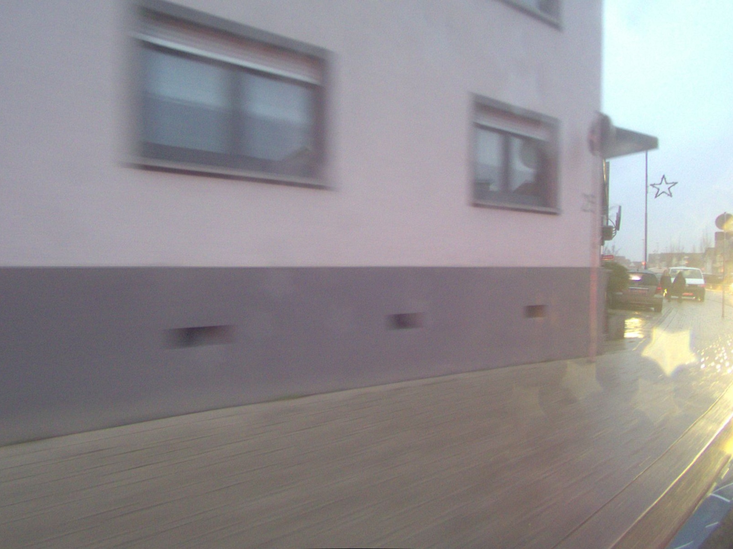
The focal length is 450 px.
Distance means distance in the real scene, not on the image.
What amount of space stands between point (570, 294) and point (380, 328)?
143 inches

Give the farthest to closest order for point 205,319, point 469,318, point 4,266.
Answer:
1. point 469,318
2. point 205,319
3. point 4,266

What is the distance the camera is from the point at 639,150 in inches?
352

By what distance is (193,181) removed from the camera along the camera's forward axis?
13.4 ft

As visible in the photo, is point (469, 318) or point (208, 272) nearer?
point (208, 272)

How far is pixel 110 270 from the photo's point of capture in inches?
146

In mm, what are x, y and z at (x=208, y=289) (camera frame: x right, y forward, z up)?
(-1435, 4111, -131)

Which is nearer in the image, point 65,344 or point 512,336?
point 65,344

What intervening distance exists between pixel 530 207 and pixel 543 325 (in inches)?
66.1

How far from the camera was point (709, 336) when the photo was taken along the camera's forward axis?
35.2ft

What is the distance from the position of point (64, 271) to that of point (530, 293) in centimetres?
561

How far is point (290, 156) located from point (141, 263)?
182cm

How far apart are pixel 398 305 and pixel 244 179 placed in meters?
2.18

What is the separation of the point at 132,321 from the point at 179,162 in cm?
138

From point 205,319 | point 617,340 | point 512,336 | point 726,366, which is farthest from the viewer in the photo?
point 617,340

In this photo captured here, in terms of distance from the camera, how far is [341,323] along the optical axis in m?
4.86

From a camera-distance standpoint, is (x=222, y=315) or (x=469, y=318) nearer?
(x=222, y=315)

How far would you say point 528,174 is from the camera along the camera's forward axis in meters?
7.48

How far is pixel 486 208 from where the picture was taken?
6169 mm

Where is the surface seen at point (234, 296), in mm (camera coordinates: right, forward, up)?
(-1237, 4230, -196)

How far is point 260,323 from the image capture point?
437 centimetres

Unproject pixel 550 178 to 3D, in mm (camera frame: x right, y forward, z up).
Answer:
(2857, 7077, 1435)

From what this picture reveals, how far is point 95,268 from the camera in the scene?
3.65 metres
